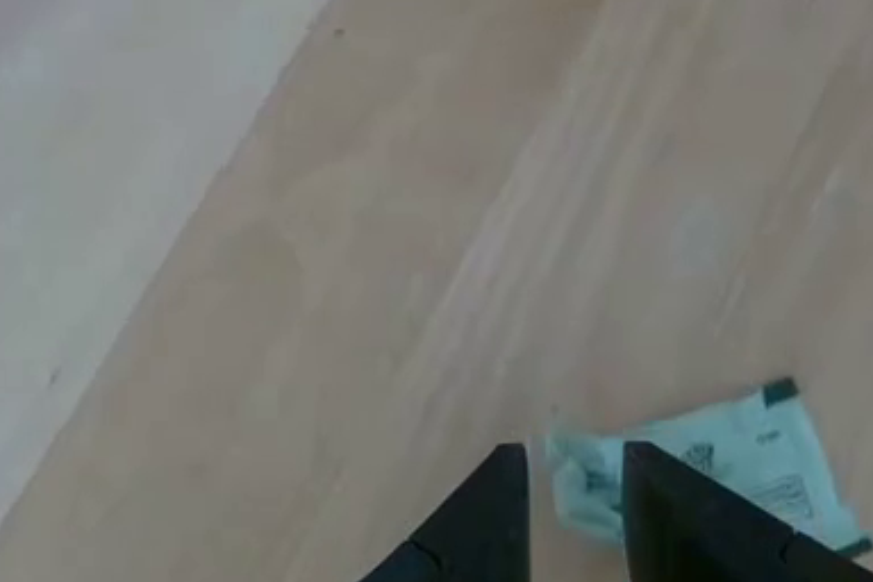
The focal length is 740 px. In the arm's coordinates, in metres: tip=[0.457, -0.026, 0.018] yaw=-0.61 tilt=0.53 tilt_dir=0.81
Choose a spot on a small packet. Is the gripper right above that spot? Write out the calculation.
Small packet: at (721, 455)
Going straight down, the gripper lands at: (555, 465)
Offset right in the image ≈ 0.028 m
Offset up in the image ≈ 0.001 m
Image right, in the arm's axes = (cos(yaw), sin(yaw)) = (cos(-0.61), sin(-0.61)) = (0.820, -0.573)
Image up, in the arm's axes = (-sin(yaw), cos(yaw)) = (0.573, 0.820)
Move = offset right × image right + offset up × image up = 0.028 × (0.820, -0.573) + 0.001 × (0.573, 0.820) = (0.024, -0.015) m
Target = tip + move = (0.457, -0.026) + (0.024, -0.015) = (0.481, -0.041) m
Distance to move = √(0.024² + (-0.015)²) = 0.028 m
Lined up (within 0.02 m)? 0.028 ≥ 0.02, so no
